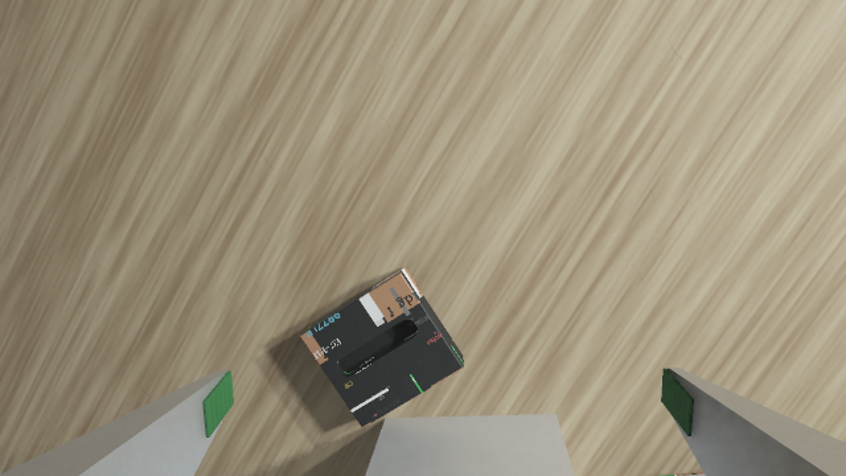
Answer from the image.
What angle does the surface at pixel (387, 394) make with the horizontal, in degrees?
0

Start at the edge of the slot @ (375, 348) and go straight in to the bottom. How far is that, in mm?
9

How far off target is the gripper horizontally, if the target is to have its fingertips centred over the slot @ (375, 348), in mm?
67

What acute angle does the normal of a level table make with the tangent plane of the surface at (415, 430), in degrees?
0

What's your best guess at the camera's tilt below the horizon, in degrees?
81

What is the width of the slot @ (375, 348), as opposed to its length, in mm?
11

